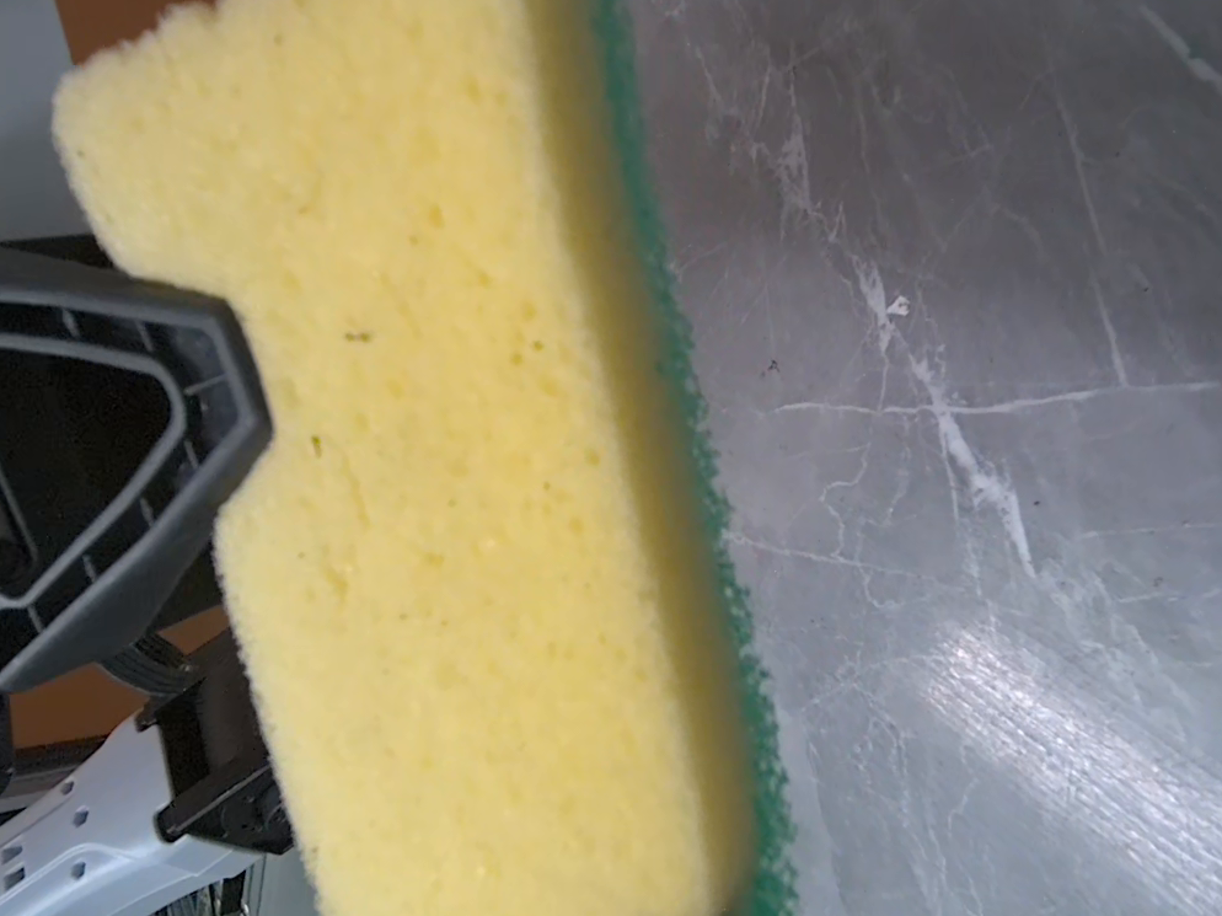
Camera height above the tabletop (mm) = 225
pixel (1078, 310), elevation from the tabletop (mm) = 0
